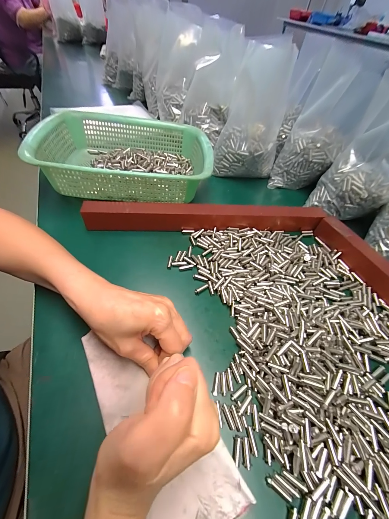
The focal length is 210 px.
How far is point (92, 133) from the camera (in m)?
0.365
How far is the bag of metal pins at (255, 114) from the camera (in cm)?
41.9
